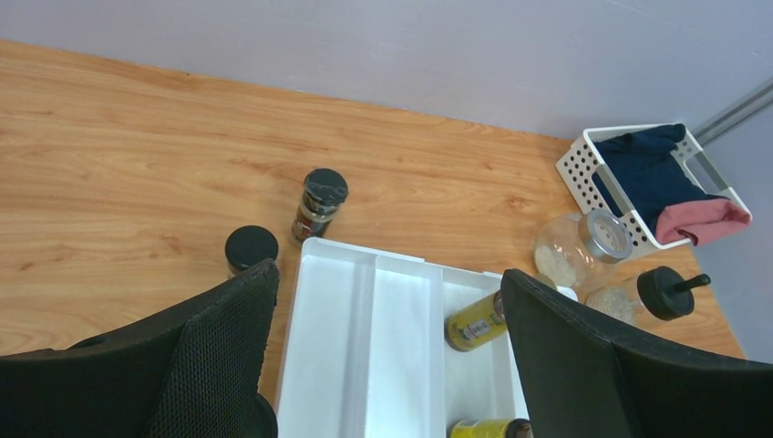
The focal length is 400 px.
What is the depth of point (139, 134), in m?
0.433
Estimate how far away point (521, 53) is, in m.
0.538
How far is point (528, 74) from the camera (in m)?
0.573
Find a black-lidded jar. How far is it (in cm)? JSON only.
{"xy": [325, 189], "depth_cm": 36.0}
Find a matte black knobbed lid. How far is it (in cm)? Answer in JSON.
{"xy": [666, 297], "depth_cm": 45.0}
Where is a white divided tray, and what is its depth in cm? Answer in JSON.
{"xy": [376, 380], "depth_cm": 39.7}
